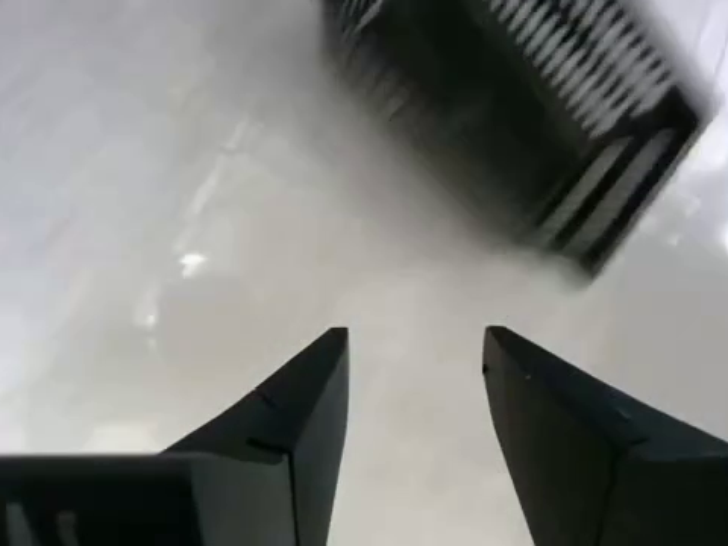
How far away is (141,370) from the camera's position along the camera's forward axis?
7.72 inches

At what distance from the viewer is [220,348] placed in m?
0.20

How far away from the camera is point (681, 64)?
0.29 meters

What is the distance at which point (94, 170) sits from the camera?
19.6 cm

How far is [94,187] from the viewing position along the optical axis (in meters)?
0.20

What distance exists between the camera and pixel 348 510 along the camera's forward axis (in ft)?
0.70

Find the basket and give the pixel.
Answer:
(522, 106)

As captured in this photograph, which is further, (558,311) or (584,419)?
(558,311)

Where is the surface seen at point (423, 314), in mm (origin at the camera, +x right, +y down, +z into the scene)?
(28, 20, 231)

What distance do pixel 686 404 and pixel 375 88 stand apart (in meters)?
0.24

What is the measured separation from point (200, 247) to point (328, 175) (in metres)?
0.06

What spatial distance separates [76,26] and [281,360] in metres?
0.16

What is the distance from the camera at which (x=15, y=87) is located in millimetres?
191

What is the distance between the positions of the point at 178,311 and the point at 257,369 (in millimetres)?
39

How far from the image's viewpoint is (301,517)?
64mm

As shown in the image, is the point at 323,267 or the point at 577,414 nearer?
the point at 577,414

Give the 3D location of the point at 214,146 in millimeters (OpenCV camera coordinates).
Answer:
(-62, -53, 210)

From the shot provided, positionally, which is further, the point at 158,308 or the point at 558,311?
the point at 558,311
